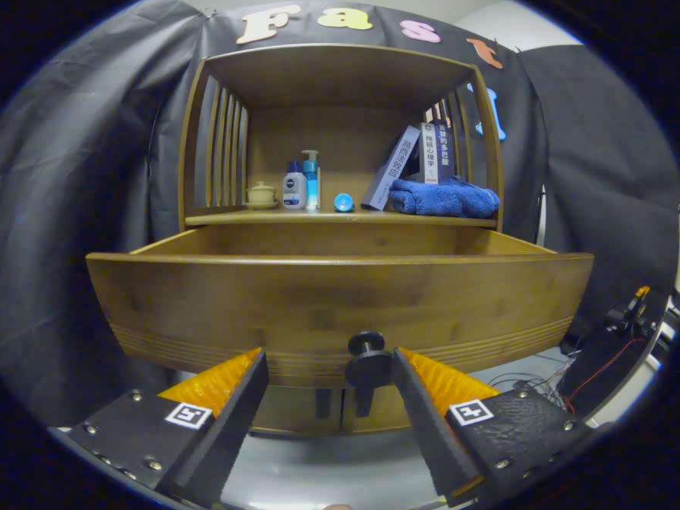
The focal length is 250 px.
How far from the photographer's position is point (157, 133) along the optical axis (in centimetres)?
56.3

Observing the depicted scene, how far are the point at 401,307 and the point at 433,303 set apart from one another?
23 millimetres

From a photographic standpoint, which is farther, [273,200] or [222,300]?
[273,200]

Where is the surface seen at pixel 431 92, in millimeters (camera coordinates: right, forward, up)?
(236, 477, 479)

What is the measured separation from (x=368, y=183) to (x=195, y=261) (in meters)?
0.62

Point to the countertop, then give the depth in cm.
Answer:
(327, 218), 35.7 cm

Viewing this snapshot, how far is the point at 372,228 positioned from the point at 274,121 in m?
0.51

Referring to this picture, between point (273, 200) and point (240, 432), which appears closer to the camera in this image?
point (240, 432)

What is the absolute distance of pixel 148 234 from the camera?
60.5 cm

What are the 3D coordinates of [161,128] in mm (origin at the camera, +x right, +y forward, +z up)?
(-588, 563, 486)

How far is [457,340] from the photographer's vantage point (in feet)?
0.56

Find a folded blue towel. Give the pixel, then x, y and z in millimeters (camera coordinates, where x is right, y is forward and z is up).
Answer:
(444, 199), at (162, 358, 100)

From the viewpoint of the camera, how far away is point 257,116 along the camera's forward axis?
24.33 inches

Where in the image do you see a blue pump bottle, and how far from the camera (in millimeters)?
[312, 180], 618 millimeters

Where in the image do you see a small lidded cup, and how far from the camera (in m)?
(261, 195), 0.586 m

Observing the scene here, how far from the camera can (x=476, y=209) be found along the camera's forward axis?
358 millimetres

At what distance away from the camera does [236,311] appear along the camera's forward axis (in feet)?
0.51

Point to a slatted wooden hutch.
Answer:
(339,65)

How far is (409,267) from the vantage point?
0.15m

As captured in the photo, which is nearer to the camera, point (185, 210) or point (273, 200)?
point (185, 210)

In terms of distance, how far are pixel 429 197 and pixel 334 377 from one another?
1.034ft

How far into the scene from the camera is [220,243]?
16.03 inches
